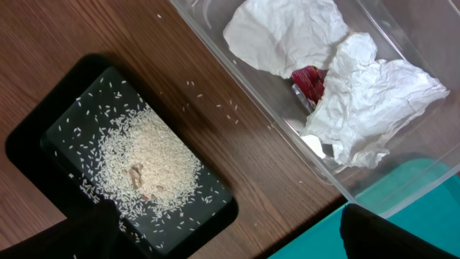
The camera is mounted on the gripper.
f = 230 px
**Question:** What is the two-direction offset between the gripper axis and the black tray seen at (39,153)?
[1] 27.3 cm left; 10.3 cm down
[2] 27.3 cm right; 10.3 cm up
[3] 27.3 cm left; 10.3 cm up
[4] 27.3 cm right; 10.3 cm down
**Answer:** [1]

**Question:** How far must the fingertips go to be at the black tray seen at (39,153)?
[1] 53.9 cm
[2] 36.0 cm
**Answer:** [2]

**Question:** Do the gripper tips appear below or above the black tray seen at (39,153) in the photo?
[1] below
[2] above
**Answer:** [1]

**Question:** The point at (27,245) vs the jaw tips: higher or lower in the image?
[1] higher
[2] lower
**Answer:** [2]

